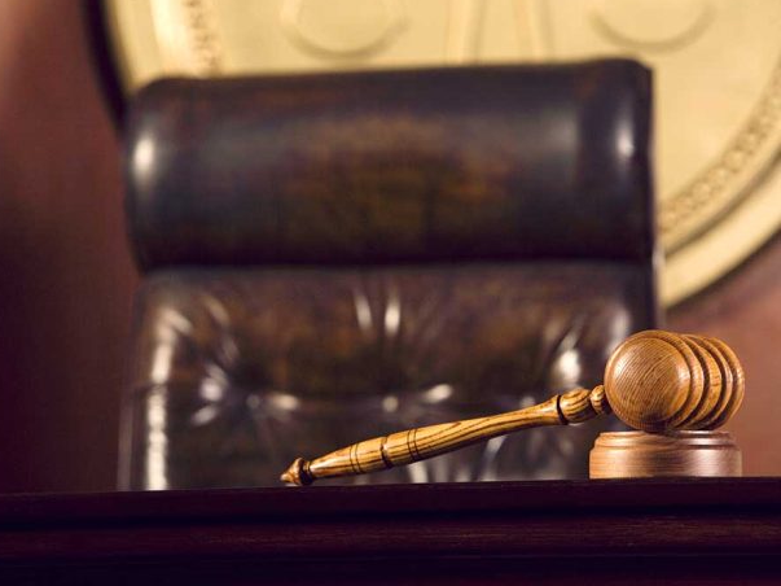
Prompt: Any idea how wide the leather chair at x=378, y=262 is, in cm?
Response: 53.5 cm

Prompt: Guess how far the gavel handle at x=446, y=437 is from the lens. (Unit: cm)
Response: 130.7 cm

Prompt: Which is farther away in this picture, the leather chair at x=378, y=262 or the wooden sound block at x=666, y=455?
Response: the leather chair

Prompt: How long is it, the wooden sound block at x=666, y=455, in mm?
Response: 95 mm

